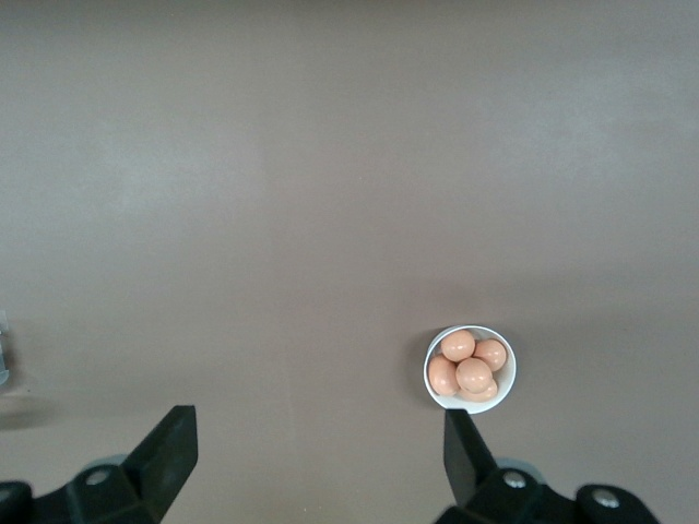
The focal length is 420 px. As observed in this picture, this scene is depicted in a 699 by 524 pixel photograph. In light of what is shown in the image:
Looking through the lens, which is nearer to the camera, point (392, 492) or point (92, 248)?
point (92, 248)

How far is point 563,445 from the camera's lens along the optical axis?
0.596 meters

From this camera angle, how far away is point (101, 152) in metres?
0.547

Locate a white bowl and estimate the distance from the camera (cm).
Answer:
(427, 372), 55.8 cm

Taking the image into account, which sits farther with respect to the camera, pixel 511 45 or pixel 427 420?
pixel 427 420

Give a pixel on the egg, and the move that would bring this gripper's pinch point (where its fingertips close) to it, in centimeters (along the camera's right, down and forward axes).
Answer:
[473, 376], offset (15.7, 7.6, 34.6)

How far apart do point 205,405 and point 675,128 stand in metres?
0.730

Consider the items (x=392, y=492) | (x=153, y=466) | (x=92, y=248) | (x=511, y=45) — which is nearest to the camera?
(x=153, y=466)

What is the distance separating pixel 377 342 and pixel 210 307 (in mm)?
232

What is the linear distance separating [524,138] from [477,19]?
0.160 m

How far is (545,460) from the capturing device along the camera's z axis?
1.963 ft

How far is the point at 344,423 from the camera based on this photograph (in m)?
0.594

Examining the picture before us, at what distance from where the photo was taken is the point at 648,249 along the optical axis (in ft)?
1.843

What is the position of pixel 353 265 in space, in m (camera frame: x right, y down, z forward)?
(0.002, 0.003, 0.566)

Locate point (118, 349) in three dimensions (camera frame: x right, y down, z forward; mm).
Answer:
(-324, 120, 583)

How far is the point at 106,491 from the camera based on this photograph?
3.97 inches

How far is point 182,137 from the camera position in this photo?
1.787 feet

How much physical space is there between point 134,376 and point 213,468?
17.4cm

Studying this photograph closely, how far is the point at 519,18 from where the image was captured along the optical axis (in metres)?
0.526
